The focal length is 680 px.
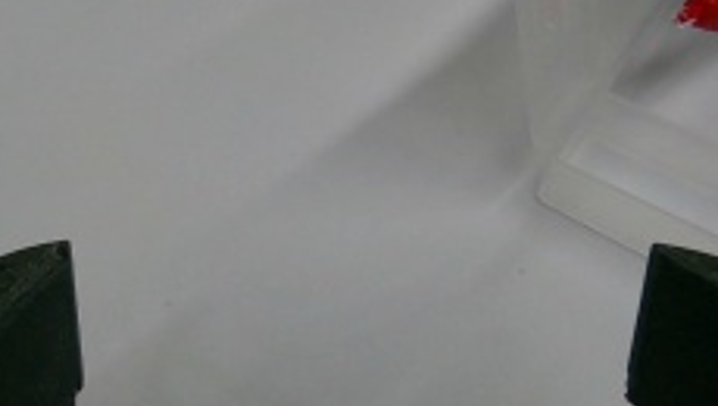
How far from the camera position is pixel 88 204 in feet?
0.69

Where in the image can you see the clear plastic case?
(647, 92)

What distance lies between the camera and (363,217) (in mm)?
219

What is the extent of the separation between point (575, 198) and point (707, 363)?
150 millimetres

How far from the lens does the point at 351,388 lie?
178 mm

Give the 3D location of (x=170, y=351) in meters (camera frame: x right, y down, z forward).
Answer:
(-0.052, 0.040, 0.179)

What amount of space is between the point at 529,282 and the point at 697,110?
0.12m

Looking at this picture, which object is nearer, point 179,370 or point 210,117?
point 179,370

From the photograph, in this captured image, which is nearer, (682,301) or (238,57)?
(682,301)

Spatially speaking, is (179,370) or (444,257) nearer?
(179,370)

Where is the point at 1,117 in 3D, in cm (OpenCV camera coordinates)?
(-12.7, -3.1, 23.1)

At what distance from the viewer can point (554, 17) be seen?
0.21m

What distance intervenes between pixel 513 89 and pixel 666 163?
0.06 meters

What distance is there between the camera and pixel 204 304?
190mm

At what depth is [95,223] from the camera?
20.5cm

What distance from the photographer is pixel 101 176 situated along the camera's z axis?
0.22 metres

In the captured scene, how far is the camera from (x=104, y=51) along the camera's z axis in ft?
0.85
